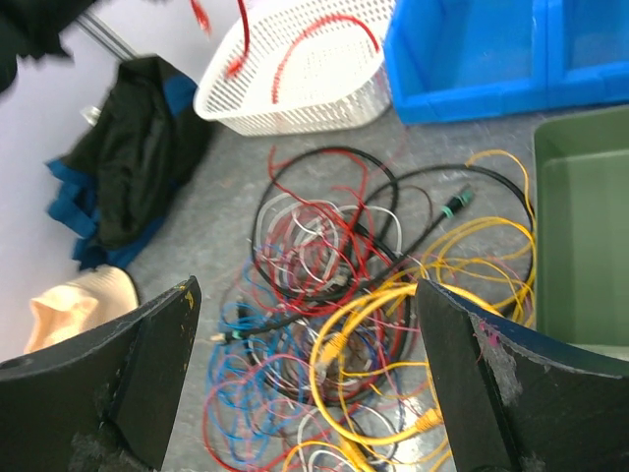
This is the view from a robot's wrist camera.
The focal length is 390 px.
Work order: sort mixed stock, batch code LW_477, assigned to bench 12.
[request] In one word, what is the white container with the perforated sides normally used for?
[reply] Storage
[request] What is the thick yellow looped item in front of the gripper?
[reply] A cable
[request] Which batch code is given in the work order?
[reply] The batch code is LW_477.
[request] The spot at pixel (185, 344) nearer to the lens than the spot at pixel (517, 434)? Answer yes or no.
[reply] No.
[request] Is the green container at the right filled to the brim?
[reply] No, it looks empty
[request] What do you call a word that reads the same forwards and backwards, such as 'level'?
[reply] A palindrome
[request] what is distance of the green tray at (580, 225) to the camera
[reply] About 33.4 centimeters.
